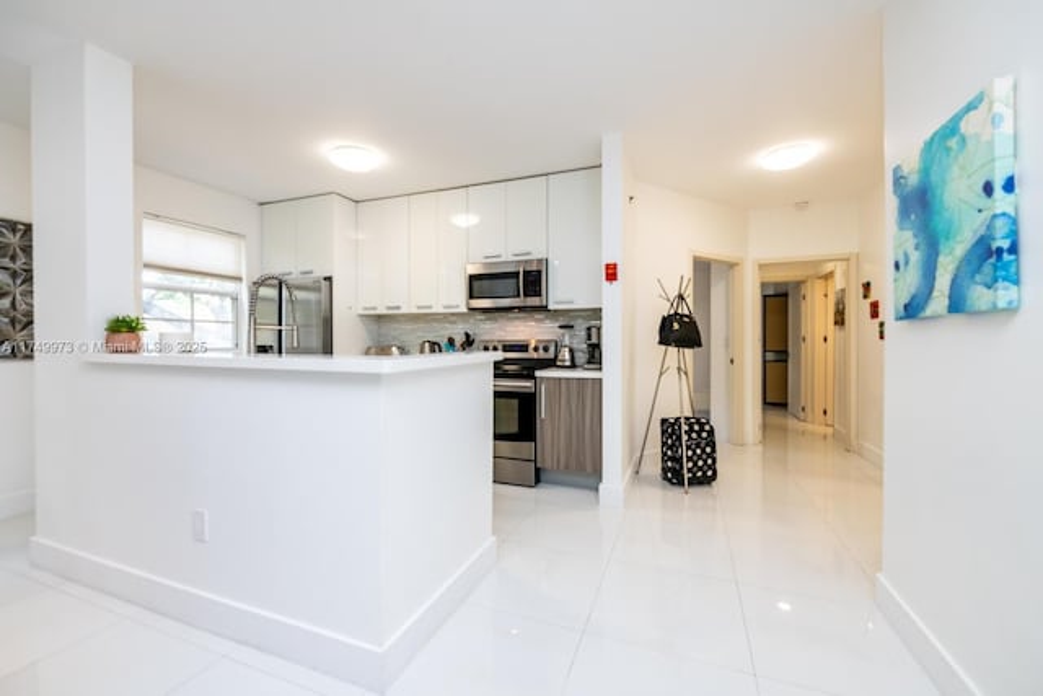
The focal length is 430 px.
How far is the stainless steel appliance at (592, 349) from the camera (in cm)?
380.3
